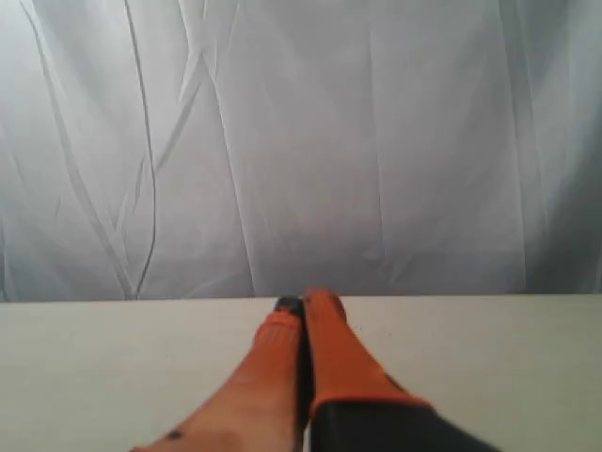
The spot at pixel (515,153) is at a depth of 68.9 cm.
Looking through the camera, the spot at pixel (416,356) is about 57.5 cm away.
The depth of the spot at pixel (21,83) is 80.6 cm.
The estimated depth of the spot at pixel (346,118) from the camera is 71.7 cm.
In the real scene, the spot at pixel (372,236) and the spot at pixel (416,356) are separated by 25.4 cm, point to point.
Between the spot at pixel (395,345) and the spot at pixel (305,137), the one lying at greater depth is the spot at pixel (305,137).
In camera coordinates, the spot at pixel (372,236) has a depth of 79.1 cm.
